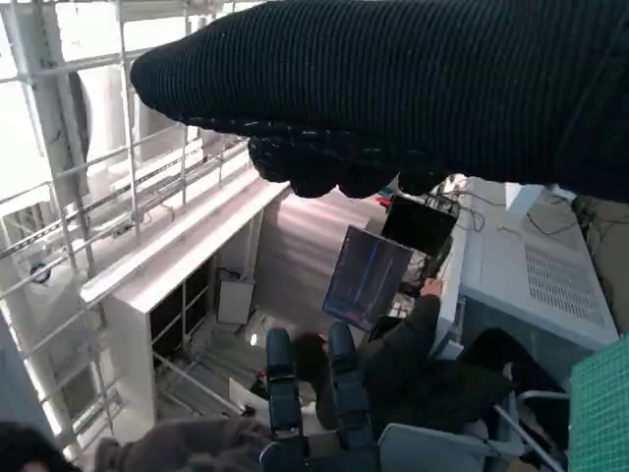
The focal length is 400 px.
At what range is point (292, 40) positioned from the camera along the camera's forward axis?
69 millimetres

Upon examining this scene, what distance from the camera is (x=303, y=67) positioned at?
6.9 centimetres

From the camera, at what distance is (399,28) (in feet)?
0.211

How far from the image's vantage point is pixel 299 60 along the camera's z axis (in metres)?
0.069

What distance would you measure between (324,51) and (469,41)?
0.023 m

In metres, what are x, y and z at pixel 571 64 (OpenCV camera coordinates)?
(0.036, -0.024, 0.055)

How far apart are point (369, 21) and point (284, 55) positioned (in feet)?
0.051

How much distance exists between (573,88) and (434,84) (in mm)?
19

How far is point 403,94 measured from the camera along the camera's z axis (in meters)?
0.065

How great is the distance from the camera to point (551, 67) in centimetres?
5.6

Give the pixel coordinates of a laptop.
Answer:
(369, 276)

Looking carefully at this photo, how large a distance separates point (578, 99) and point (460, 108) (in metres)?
0.016

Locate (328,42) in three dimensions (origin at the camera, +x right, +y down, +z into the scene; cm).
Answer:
(0.3, -3.3, 6.7)

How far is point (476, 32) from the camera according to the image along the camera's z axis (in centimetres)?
6.0

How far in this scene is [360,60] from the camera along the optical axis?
6.6 cm

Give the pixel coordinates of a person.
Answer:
(413,365)
